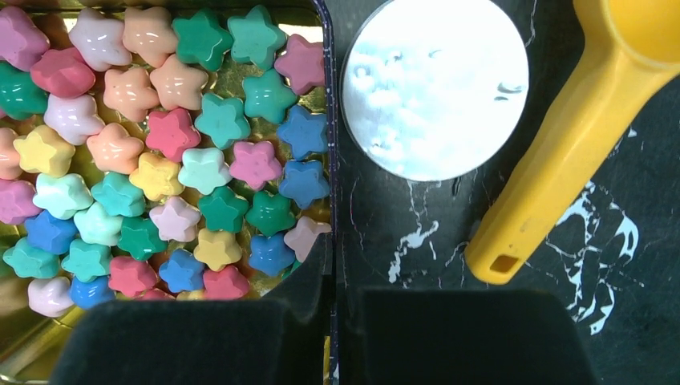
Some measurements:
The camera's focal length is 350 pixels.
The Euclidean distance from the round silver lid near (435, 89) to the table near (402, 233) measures 8 centimetres.
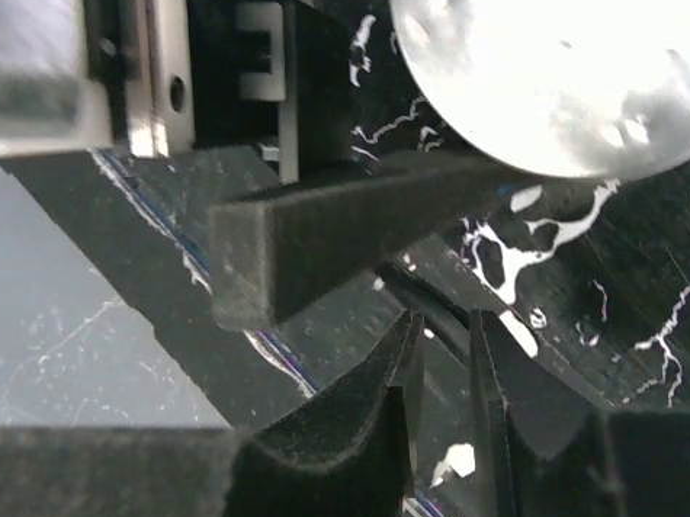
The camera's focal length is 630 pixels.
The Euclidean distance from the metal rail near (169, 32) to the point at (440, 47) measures 5 centimetres.
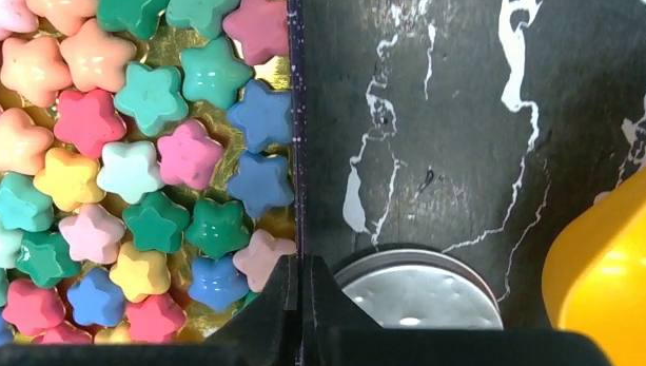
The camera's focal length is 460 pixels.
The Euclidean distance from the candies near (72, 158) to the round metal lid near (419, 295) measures 14 centimetres.
